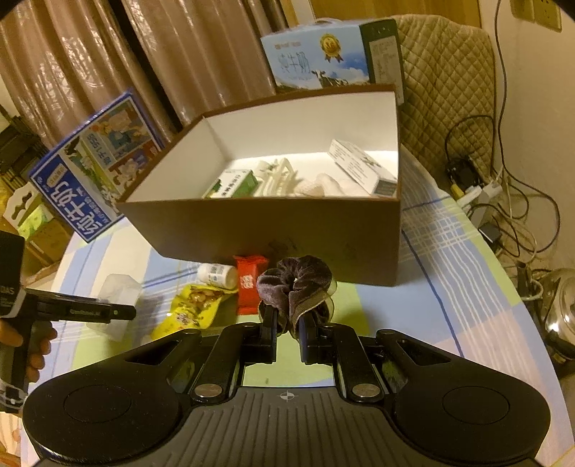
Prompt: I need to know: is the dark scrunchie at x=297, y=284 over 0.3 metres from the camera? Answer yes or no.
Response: no

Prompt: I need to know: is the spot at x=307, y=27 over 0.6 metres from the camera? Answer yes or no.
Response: no

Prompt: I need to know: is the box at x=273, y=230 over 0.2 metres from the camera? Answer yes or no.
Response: yes

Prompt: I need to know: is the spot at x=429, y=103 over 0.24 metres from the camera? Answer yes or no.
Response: yes

